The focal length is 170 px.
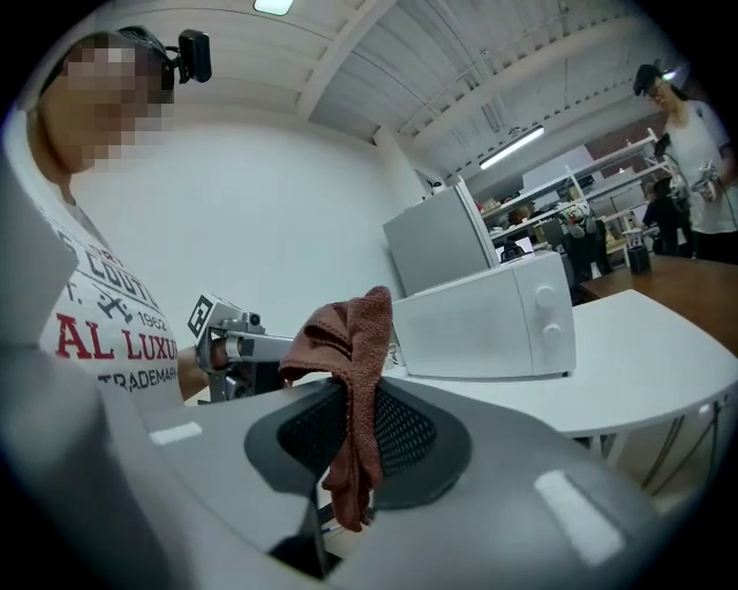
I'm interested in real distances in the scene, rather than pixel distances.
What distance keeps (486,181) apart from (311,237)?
3.643 metres

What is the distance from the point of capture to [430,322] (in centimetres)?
45.1

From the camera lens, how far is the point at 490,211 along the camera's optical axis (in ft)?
8.212

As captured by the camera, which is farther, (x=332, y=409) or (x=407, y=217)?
(x=407, y=217)

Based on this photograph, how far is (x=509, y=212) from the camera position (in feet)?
8.283

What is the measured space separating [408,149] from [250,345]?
2.349 metres

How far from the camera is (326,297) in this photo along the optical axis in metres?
0.882

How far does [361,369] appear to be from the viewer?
0.303 feet

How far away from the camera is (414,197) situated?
1.529 m

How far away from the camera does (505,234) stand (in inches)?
103.00

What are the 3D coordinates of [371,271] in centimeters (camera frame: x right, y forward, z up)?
(3.1, 111.6, 12.9)

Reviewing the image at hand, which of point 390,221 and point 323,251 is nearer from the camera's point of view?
point 323,251

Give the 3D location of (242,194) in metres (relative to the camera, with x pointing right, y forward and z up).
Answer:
(-0.655, 0.733, 0.513)

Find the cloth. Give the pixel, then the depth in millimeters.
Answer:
[352,393], 88 millimeters

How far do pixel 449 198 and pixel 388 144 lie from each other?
1366mm

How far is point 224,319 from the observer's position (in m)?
0.196

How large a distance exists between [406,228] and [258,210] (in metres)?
0.840
